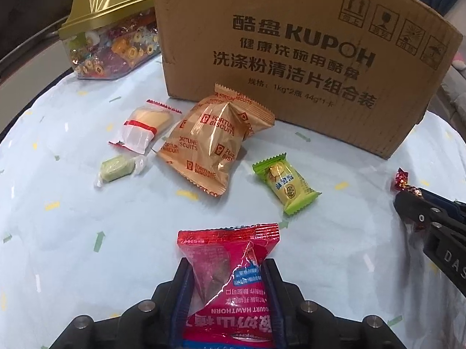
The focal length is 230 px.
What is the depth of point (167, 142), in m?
0.158
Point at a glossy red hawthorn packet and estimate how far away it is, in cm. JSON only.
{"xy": [230, 288], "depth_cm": 8.8}
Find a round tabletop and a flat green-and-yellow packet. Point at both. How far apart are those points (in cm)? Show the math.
Round tabletop: at (46, 251), depth ≈ 12.6 cm
Flat green-and-yellow packet: at (285, 186), depth ≈ 14.3 cm
Offset across the image ≈ 17.9 cm
Depth offset = 14.3 - 12.6 = 1.7 cm
Straight-line distance = √(offset across the image² + depth offset²) = √(17.9² + 1.7²) = 18.0 cm
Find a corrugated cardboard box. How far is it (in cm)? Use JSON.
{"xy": [303, 50], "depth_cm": 12.5}
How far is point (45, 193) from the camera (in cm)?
15.0
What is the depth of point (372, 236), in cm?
13.8
